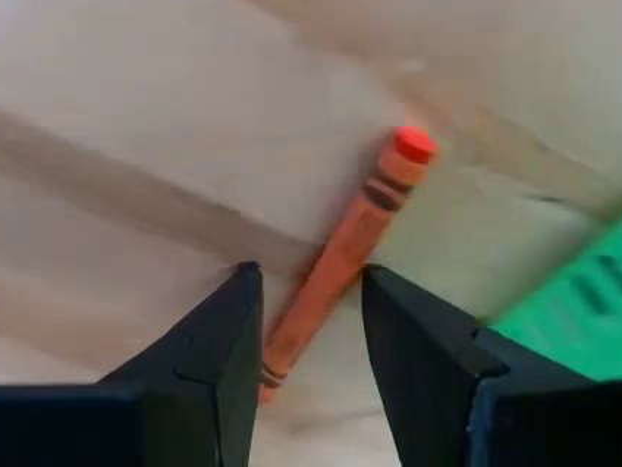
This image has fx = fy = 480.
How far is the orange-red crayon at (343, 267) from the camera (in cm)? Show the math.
Physical size ≈ 1.0 cm
Edges: (321, 253), (357, 277)
Size in pixels = √((357 - 321)² + (277 - 253)²) = 43 px
Depth = focal length × physical size / size in pixels = 480 × 1.0 / 43 = 11.2 cm
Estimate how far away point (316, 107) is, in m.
0.087
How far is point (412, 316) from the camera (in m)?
0.078
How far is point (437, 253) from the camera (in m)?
0.111
